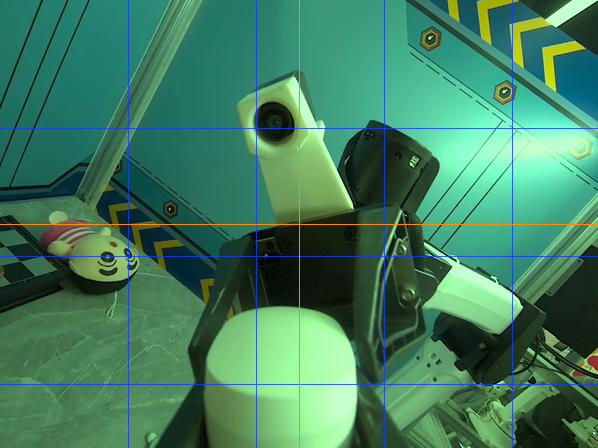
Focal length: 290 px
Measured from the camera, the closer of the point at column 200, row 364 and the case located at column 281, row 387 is the case located at column 281, row 387.
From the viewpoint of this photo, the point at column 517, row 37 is 24.9 inches away.
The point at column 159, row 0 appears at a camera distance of 24.7 inches.
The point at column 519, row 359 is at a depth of 15.5 inches.
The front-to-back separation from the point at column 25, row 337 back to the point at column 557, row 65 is 9.5 inches.
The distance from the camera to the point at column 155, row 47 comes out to 26.7 inches.
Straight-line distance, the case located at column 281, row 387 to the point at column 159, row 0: 32.4 inches.
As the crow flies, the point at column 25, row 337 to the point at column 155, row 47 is 24.8 inches.
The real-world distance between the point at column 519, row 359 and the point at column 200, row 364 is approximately 17.4 inches.
